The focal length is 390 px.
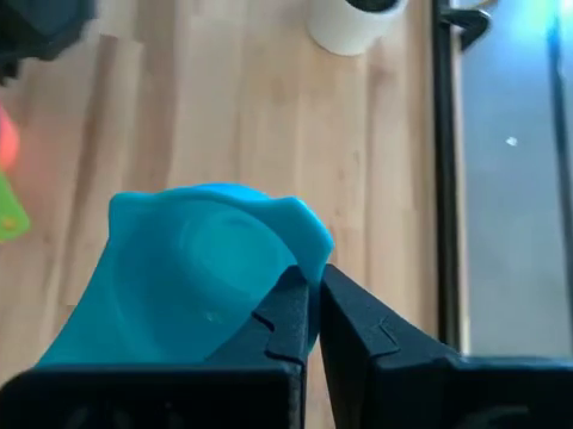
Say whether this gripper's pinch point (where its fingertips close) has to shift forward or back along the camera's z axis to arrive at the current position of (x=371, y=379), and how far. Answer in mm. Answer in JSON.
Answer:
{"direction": "back", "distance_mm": 49}

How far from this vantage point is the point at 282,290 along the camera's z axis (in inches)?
3.40

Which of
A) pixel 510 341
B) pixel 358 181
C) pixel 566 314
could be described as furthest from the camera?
pixel 566 314

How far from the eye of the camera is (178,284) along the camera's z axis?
123 mm

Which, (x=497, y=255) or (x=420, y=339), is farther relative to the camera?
(x=497, y=255)

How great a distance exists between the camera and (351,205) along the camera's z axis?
453 millimetres

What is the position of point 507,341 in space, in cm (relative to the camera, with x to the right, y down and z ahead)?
(87.0, 50.1, 153.3)

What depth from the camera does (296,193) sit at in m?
0.436

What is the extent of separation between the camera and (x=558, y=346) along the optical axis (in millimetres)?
1604

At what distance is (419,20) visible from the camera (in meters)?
0.534

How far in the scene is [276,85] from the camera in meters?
0.452

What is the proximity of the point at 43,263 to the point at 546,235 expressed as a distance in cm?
190.7

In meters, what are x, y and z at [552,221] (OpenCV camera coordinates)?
(1.169, 0.029, 1.723)

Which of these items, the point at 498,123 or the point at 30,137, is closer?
the point at 30,137

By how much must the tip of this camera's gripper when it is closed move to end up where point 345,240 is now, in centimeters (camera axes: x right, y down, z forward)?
(5.9, 1.0, 33.4)

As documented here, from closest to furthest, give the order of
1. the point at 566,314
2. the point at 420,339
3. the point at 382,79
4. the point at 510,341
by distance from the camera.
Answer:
1. the point at 420,339
2. the point at 382,79
3. the point at 510,341
4. the point at 566,314

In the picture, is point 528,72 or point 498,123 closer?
point 498,123

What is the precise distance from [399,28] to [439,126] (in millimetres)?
146

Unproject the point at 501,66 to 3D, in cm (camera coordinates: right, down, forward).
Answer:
(99.6, -68.9, 180.8)

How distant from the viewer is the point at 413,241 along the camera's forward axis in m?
0.470

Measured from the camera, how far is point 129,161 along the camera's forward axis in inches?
15.26

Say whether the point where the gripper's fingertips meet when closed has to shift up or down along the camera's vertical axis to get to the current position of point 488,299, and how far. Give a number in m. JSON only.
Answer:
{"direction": "down", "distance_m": 0.320}

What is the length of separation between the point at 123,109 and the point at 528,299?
1739 millimetres

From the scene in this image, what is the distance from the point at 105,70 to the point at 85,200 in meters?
0.139

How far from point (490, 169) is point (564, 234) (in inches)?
17.88

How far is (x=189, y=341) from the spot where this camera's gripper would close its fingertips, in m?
0.045

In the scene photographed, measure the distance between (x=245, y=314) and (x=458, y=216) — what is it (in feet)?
1.388
